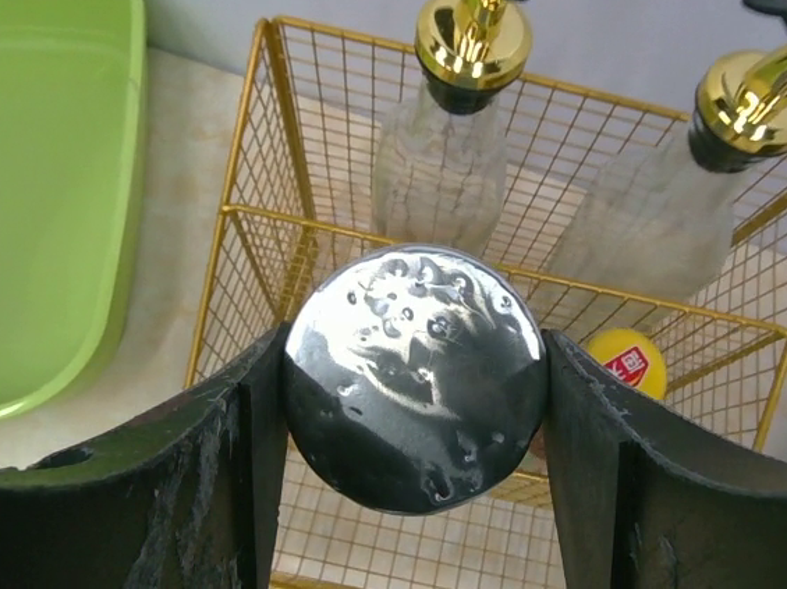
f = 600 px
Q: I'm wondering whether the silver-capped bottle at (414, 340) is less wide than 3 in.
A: Yes.
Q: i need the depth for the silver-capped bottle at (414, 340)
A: 4.9 in.
